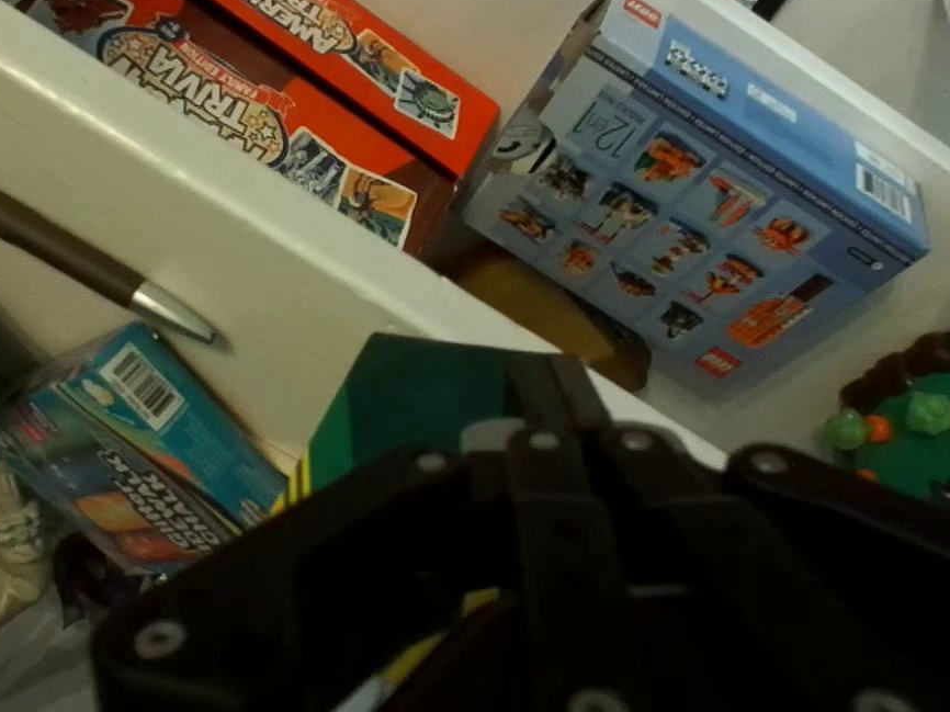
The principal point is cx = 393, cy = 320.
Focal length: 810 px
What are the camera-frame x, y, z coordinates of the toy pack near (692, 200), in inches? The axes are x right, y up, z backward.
(5.8, 2.3, -15.6)
